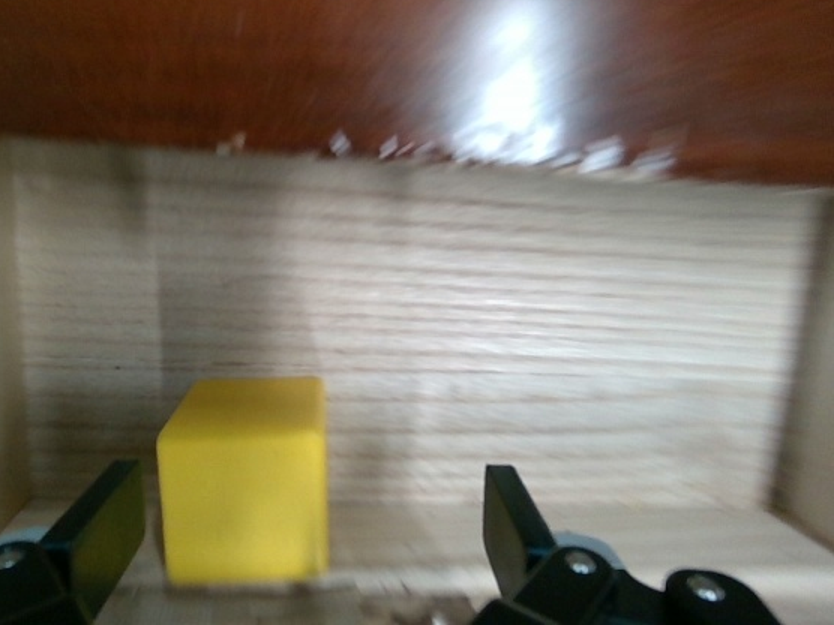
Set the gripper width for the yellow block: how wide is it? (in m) 0.049 m wide.
